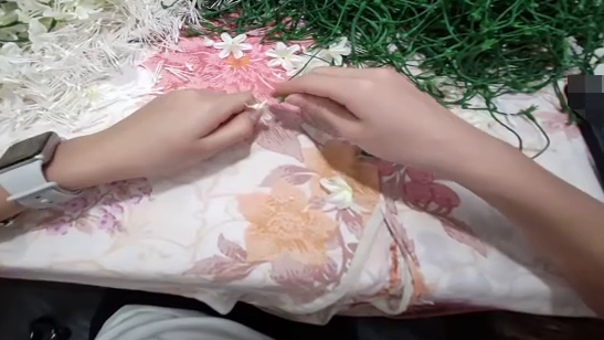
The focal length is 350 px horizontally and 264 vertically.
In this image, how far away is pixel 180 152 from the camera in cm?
19.9

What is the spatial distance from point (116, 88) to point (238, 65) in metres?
0.11

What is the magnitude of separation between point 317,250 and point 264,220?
4.0 centimetres

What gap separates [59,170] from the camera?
179 millimetres

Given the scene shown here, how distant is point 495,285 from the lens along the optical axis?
286 millimetres

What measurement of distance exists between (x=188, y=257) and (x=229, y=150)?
96 millimetres

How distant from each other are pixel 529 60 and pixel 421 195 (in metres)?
0.19

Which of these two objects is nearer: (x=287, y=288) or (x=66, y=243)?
(x=66, y=243)

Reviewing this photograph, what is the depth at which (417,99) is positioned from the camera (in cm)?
20.5

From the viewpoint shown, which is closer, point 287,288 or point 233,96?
point 233,96

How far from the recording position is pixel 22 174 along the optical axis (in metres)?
0.17

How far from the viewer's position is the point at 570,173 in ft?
1.06

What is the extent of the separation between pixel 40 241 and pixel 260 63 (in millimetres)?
240

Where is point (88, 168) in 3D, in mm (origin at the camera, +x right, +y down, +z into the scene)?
(-120, 2, 183)

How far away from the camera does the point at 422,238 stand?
27.5cm

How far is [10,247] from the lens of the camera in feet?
0.70

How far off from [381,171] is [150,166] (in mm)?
166

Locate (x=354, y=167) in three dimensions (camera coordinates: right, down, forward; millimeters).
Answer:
(37, -4, 277)

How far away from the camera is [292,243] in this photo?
0.25 m

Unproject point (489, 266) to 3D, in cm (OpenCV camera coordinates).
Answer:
(11.5, 7.6, 28.6)
